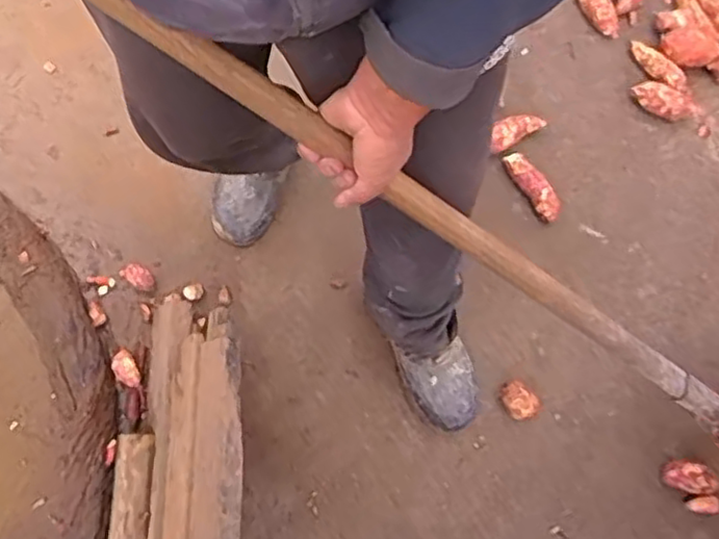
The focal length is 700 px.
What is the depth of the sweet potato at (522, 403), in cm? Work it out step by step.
Endpoints: (503, 384), (534, 417)
True size ~ 7.6 cm
Size in the image = sqrt((534 - 503)**2 + (417 - 384)**2) = 45 px
Distance from the camera = focal length * true size / size in the image = 700 * 7.6 / 45 = 118.2 cm
